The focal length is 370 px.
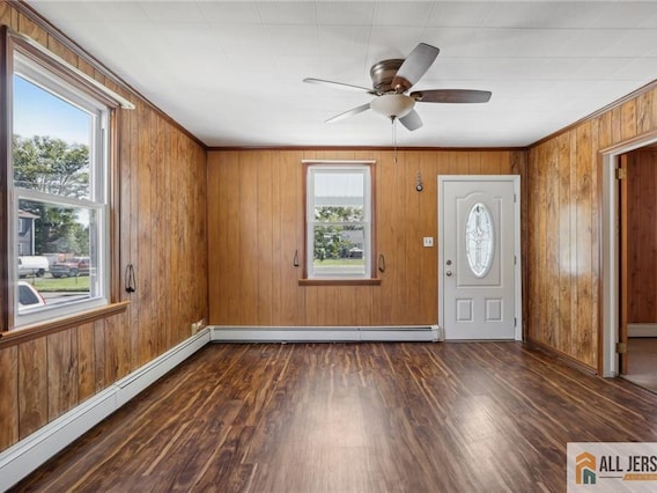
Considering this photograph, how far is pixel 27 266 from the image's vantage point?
2.16m

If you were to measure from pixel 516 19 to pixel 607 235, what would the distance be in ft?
7.76

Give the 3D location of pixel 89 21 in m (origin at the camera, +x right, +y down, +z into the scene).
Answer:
(-1.35, -1.28, 2.15)

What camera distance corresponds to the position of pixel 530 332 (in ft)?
14.9

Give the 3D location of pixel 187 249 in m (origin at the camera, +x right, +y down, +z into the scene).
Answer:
(-1.59, 0.03, 4.25)

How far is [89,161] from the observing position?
2.73 meters

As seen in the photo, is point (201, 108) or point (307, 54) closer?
point (307, 54)

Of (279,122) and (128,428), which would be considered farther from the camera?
(279,122)

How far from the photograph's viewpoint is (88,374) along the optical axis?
8.46 ft

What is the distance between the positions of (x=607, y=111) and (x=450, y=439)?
10.5 ft

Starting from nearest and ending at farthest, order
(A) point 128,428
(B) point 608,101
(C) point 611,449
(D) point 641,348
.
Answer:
(C) point 611,449, (A) point 128,428, (B) point 608,101, (D) point 641,348

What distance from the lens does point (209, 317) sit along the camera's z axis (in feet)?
15.9

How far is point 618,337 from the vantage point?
3327mm

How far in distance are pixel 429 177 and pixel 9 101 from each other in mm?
4057

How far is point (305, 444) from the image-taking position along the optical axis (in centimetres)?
228

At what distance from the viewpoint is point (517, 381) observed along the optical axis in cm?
326

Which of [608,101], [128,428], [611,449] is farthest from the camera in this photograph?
[608,101]

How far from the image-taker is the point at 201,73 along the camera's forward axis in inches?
108

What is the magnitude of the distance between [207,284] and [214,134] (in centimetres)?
187

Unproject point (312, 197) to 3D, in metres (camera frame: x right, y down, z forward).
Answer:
(-0.20, -0.65, 4.83)

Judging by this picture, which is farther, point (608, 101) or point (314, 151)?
point (314, 151)

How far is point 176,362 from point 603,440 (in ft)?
12.0

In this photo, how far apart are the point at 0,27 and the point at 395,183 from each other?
3.80m
